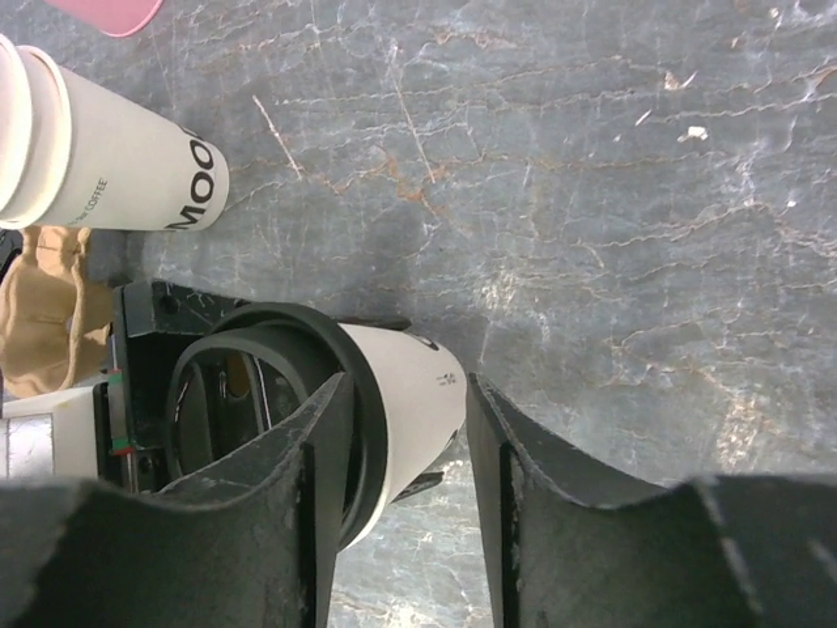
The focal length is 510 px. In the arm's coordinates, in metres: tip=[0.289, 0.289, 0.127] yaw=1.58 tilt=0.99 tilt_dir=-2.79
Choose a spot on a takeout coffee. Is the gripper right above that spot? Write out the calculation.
Takeout coffee: pixel (412, 385)
Where the gripper would land: (516, 365)
Gap right in the image: about -0.018 m
Gap up in the image: about -0.004 m
Image right, in the arm's axes = (cos(yaw), sin(yaw)) = (cos(1.58), sin(1.58)) = (-0.009, 1.000)
Image up, in the arm's axes = (-sin(yaw), cos(yaw)) = (-1.000, -0.009)
Move = gap right * image right + gap up * image up = -0.018 * (-0.009, 1.000) + (-0.004) * (-1.000, -0.009) = (0.004, -0.018) m
Target = tip + move = (0.289, 0.289) + (0.004, -0.018) = (0.293, 0.271) m
Distance to move = sqrt(0.004^2 + (-0.018)^2) = 0.018 m
Lined up (within 0.02 m)? 0.018 < 0.02, so yes
